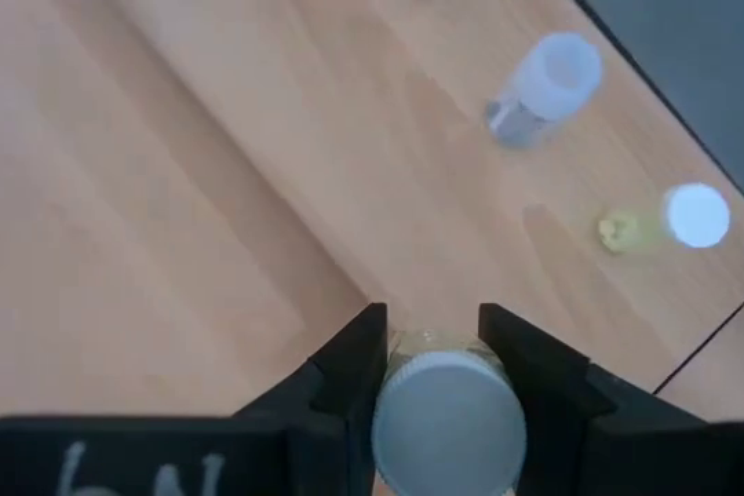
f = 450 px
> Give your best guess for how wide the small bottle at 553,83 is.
3.1 cm
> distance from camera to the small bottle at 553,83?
18.8 cm
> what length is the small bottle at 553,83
6.6 cm
